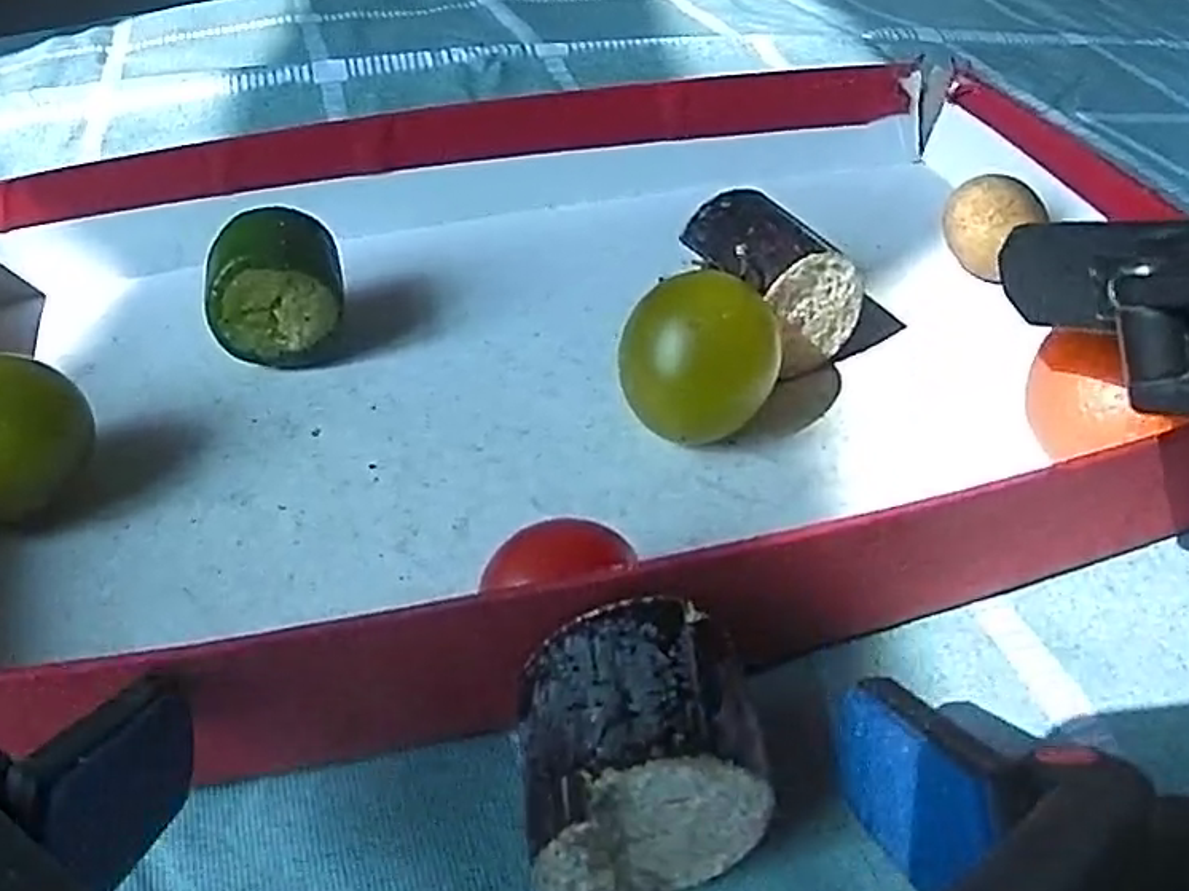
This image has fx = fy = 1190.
The distance of the orange located at (1078, 412) from the red-walled tray located at (281, 541) is about 16 cm.
For the green tomato located at (697, 354), the width is 3 cm.
The image puts the red-walled tray at a depth of 23 cm.
